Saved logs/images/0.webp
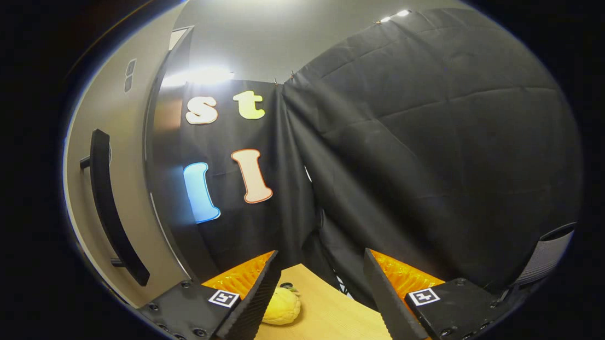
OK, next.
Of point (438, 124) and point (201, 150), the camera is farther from point (201, 150).
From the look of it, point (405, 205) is 56.3 cm from the camera.
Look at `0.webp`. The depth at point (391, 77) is 51.6 cm.
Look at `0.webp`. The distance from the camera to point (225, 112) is 86.2 cm.
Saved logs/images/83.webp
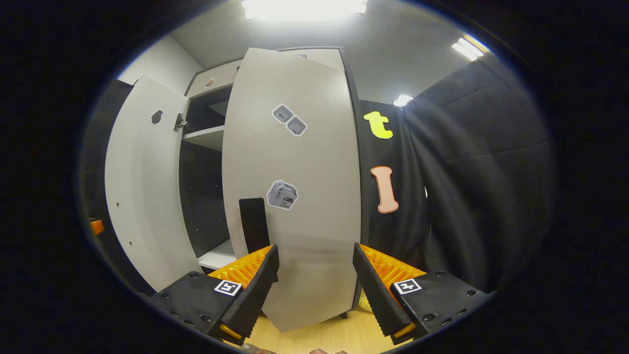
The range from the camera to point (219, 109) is 44.2 cm.
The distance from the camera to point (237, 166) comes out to 26.4 cm.
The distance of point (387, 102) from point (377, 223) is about 116.2 cm.
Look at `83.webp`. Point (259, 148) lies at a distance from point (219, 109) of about 38.2 cm.
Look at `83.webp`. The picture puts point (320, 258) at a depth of 28.4 cm.
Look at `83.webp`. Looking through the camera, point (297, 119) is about 28.1 cm away.
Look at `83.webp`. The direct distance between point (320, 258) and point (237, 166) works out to 26.2 cm.
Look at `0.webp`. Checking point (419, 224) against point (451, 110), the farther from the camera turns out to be point (419, 224).
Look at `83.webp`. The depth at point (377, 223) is 79.8 cm.
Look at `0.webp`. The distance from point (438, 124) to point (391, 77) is 27.5 cm.
